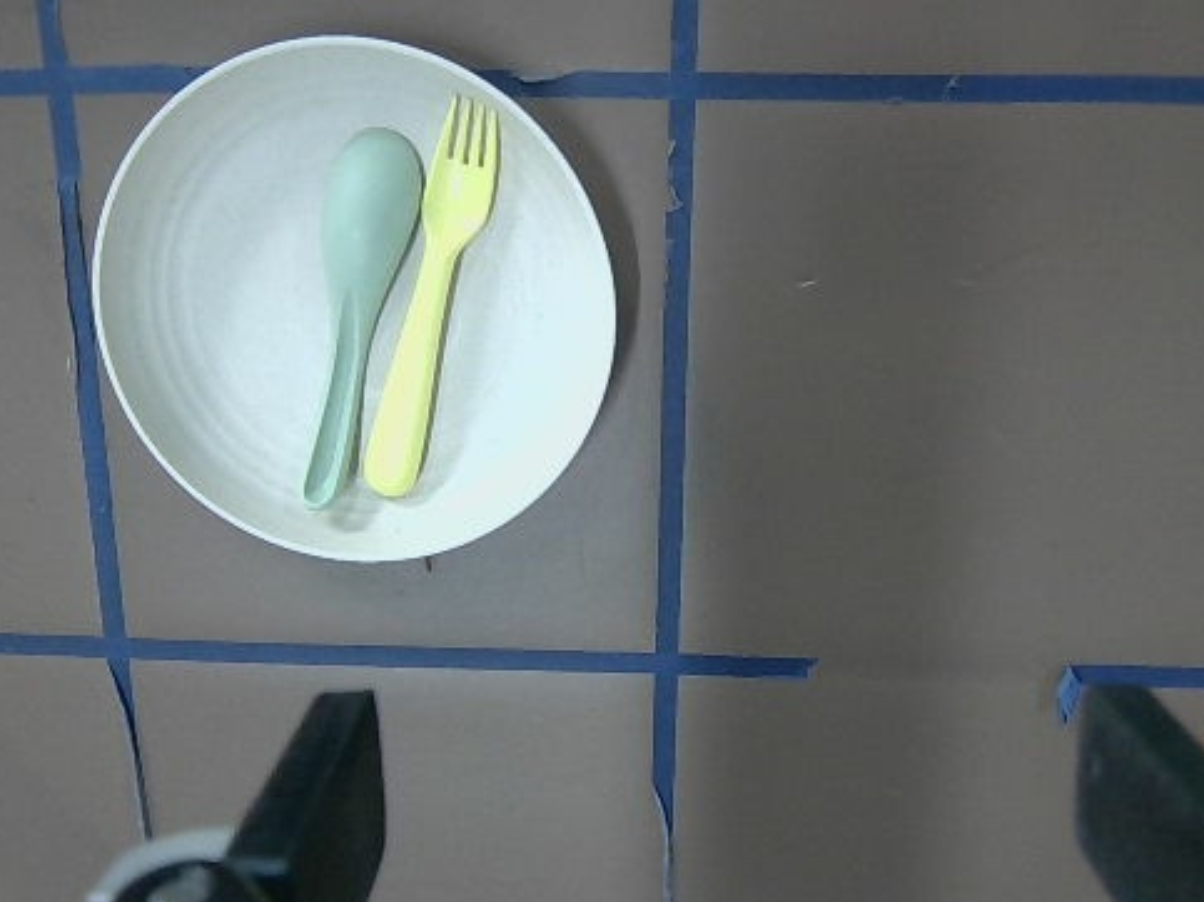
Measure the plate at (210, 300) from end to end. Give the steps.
Real size ~ 20.1 cm
Edges: (353, 38), (353, 559)
Apparent size = 559 - 38 = 521 px
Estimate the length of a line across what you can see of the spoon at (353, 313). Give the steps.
Real size ~ 15.0 cm
Edges: (321, 506), (384, 130)
Apparent size = sqrt((384 - 321)**2 + (506 - 130)**2) = 381 px
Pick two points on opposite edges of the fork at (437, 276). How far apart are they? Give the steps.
Real size ~ 15.7 cm
Edges: (384, 493), (480, 106)
Apparent size = sqrt((480 - 384)**2 + (493 - 106)**2) = 399 px
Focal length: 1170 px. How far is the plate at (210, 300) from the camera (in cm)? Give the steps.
Depth = focal length * real size / apparent size = 1170 * 20.1 / 521 = 45.1 cm
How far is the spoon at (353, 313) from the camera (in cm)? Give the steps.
Depth = focal length * real size / apparent size = 1170 * 15.0 / 381 = 46.1 cm
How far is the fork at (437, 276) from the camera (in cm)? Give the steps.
Depth = focal length * real size / apparent size = 1170 * 15.7 / 399 = 46.0 cm
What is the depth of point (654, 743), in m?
0.510
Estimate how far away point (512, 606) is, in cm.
49.8
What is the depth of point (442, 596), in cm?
49.9
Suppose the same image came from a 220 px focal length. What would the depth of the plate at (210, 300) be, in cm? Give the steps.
Depth = focal length * real size / apparent size = 220 * 20.1 / 521 = 8.5 cm
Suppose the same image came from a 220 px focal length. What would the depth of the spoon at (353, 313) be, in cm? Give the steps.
Depth = focal length * real size / apparent size = 220 * 15.0 / 381 = 8.7 cm
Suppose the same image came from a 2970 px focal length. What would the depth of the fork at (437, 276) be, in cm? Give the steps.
Depth = focal length * real size / apparent size = 2970 * 15.7 / 399 = 116.9 cm
